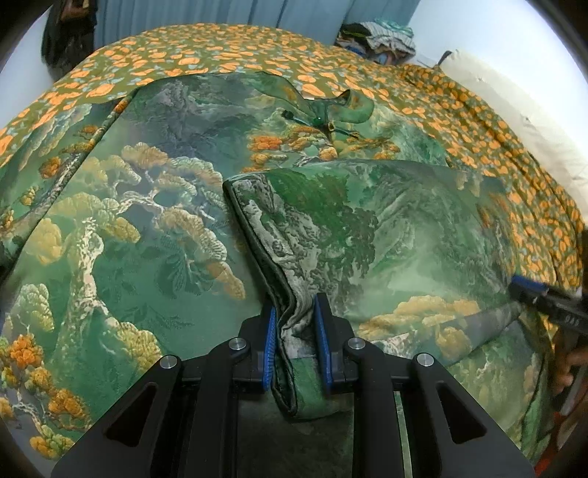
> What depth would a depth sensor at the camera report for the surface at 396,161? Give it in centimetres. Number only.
15.4
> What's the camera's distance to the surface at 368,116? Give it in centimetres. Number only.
22.8
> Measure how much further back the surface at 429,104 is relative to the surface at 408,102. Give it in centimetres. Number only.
13.3
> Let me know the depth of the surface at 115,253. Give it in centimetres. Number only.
7.6
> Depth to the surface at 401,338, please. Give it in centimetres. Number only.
8.9
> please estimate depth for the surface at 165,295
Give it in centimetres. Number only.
7.6
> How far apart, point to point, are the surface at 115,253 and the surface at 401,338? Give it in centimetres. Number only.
13.3
